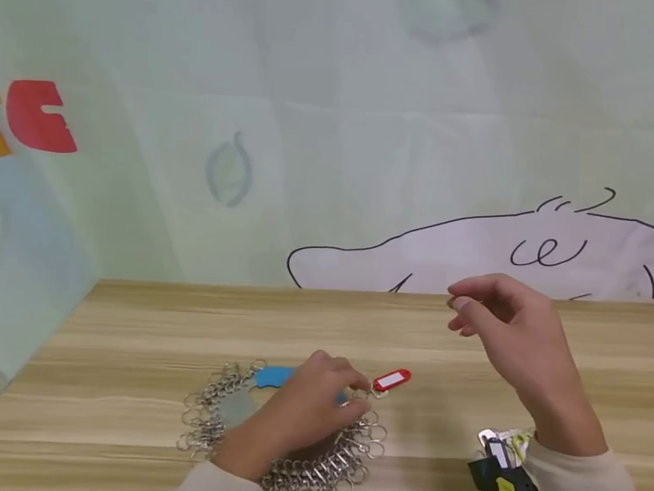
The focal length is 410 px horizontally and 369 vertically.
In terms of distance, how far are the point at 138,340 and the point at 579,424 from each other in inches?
21.91

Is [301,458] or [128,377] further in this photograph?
[128,377]

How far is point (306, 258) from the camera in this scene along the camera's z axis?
0.664 meters

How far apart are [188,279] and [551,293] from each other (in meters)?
0.611

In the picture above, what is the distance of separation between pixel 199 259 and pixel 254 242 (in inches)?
3.92

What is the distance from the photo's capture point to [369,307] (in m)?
0.654

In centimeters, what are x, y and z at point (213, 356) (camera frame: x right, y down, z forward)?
(-15.7, 17.1, 57.4)

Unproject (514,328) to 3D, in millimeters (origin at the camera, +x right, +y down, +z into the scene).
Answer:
(146, 71, 306)

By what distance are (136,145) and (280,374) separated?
385 millimetres

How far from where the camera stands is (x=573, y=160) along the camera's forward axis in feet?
1.752

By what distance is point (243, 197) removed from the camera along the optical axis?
599mm

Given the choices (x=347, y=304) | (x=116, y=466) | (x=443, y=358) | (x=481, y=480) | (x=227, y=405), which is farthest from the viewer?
(x=347, y=304)

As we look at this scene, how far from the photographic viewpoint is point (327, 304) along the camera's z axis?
66.0 cm

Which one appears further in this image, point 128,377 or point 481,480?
point 128,377

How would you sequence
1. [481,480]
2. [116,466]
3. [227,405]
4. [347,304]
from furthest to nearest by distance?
[347,304] → [227,405] → [116,466] → [481,480]

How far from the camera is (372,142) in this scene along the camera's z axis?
53.8 centimetres

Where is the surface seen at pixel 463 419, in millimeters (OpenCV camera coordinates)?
(169, 240, 488)

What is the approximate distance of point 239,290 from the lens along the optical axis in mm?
698

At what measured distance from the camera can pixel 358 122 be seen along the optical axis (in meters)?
0.525

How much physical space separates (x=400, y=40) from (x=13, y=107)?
475mm

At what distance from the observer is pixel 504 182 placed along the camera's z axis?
1.818ft

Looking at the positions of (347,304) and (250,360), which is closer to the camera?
(250,360)

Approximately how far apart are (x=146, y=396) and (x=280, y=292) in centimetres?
25.5
